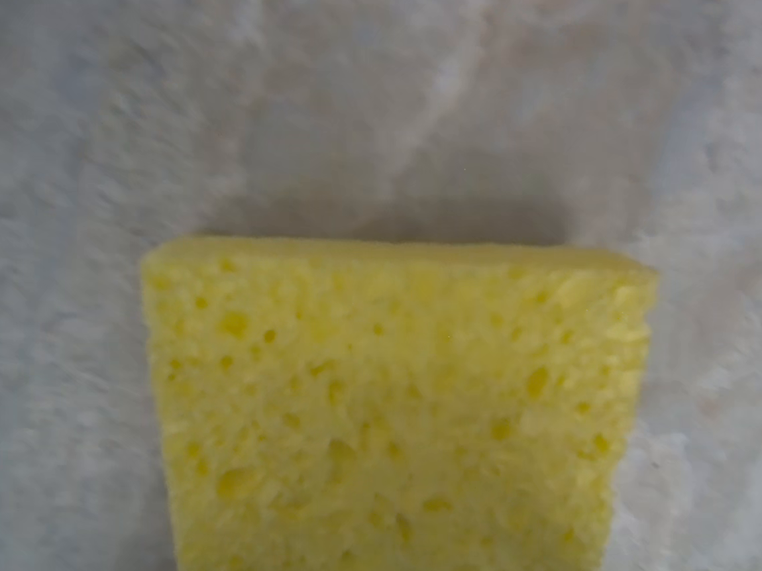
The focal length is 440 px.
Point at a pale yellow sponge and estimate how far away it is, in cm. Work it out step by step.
Location: (397, 395)
Endpoints: (167, 475), (610, 475)
Span in pixels = 610 - 167 = 443 px
Real span ≈ 7.2 cm
Distance from the camera = focal length × real span / span in pixels = 440 × 7.2 / 443 = 7.2 cm
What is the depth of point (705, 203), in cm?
8.8
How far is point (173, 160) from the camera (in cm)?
7.5
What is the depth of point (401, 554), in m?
0.076
